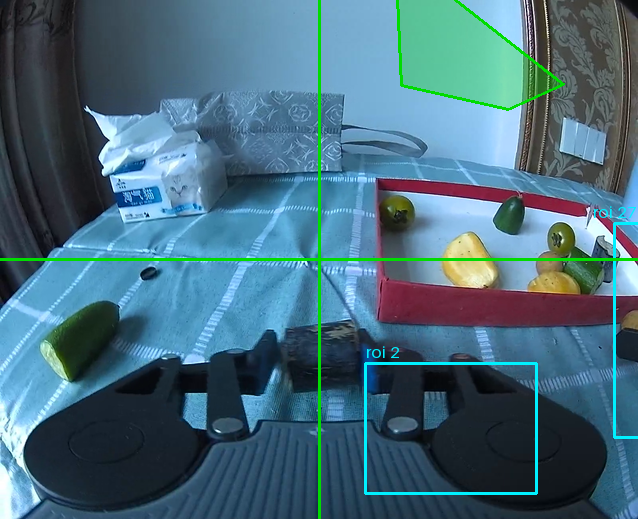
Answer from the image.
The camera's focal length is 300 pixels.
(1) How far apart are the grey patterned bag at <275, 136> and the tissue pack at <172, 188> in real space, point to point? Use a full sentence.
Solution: The distance from the grey patterned bag at <275, 136> to the tissue pack at <172, 188> is 177 mm.
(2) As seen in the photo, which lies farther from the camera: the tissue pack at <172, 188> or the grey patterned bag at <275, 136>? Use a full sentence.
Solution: Given the tissue pack at <172, 188> and the grey patterned bag at <275, 136>, the farther one from the lens is the grey patterned bag.
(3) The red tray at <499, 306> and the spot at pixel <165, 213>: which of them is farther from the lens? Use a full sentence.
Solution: Ranking the red tray at <499, 306> and the spot at pixel <165, 213> by depth, the farther comes out as the spot at pixel <165, 213>.
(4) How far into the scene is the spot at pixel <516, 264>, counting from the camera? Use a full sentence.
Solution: The scene depth at the spot at pixel <516, 264> is 226 mm.
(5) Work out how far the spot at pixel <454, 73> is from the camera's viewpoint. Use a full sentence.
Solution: The spot at pixel <454, 73> is at a depth of 543 mm.
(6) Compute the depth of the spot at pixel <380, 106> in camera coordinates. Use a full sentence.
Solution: Seen from the camera, the spot at pixel <380, 106> lies at a depth of 625 mm.
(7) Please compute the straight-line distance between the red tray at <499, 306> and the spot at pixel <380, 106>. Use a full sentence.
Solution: The red tray at <499, 306> and the spot at pixel <380, 106> are 619 mm apart.
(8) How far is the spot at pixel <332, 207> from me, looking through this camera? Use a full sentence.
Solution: The camera sees the spot at pixel <332, 207> at a depth of 334 mm.
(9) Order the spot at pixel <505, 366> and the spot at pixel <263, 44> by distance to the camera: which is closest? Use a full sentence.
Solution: For the spot at pixel <505, 366> versus the spot at pixel <263, 44>, closer to the camera is the spot at pixel <505, 366>.
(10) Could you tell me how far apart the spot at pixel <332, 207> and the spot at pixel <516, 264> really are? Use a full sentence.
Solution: distance from the spot at pixel <332, 207> to the spot at pixel <516, 264> is roughly 206 mm
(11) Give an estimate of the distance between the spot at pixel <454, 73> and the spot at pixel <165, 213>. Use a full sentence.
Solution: The 3D distance between the spot at pixel <454, 73> and the spot at pixel <165, 213> comes to 680 mm.
